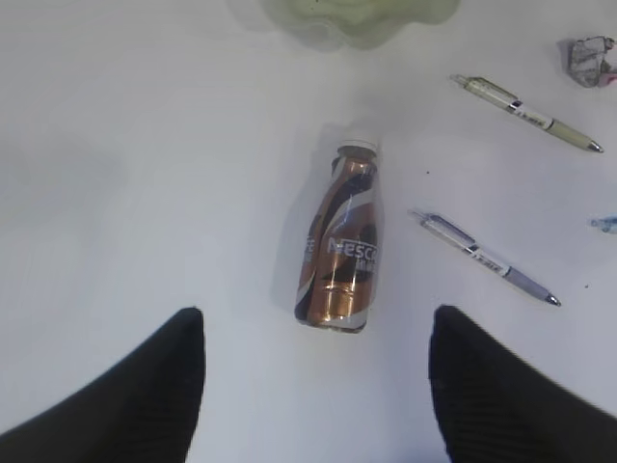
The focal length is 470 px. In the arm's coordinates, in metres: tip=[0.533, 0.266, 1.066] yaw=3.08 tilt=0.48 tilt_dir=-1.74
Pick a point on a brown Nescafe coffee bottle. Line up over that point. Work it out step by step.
Brown Nescafe coffee bottle: pixel (339, 267)
Where the gripper would land: (295, 291)
Error right in the image ≈ 0.033 m
Error up in the image ≈ 0.019 m
Image right, in the arm's axes = (cos(yaw), sin(yaw)) = (cos(3.08), sin(3.08)) = (-0.998, 0.062)
Image up, in the arm's axes = (-sin(yaw), cos(yaw)) = (-0.062, -0.998)
Move = error right * image right + error up * image up = 0.033 * (-0.998, 0.062) + 0.019 * (-0.062, -0.998) = (-0.034, -0.017) m
Target = tip + move = (0.533, 0.266) + (-0.034, -0.017) = (0.499, 0.249) m
Distance to move = sqrt((-0.034)^2 + (-0.017)^2) = 0.038 m
Lined up before moving (within 0.02 m)? 0.038 >= 0.02, so no
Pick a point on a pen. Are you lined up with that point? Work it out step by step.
Pen: pixel (434, 222)
Where the gripper would land: (295, 291)
Error right in the image ≈ 0.121 m
Error up in the image ≈ 0.060 m
Image right, in the arm's axes = (cos(yaw), sin(yaw)) = (cos(3.08), sin(3.08)) = (-0.998, 0.062)
Image up, in the arm's axes = (-sin(yaw), cos(yaw)) = (-0.062, -0.998)
Move = error right * image right + error up * image up = 0.121 * (-0.998, 0.062) + 0.060 * (-0.062, -0.998) = (-0.124, -0.052) m
Target = tip + move = (0.533, 0.266) + (-0.124, -0.052) = (0.409, 0.214) m
Distance to move = sqrt((-0.124)^2 + (-0.052)^2) = 0.134 m
Lined up (within 0.02 m)? 0.134 >= 0.02, so no
